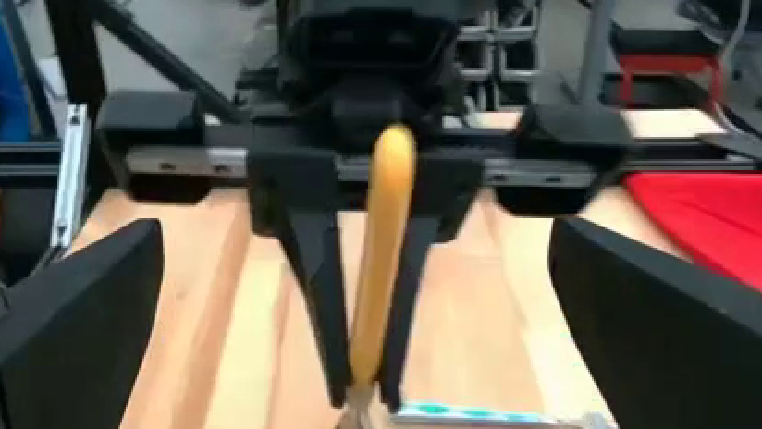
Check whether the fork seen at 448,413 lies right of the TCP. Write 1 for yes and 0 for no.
1
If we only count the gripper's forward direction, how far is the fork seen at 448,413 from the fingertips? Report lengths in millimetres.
roughly 214 millimetres
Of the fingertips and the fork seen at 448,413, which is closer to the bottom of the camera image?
the fork seen at 448,413
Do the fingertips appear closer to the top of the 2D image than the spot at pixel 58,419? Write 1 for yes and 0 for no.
1
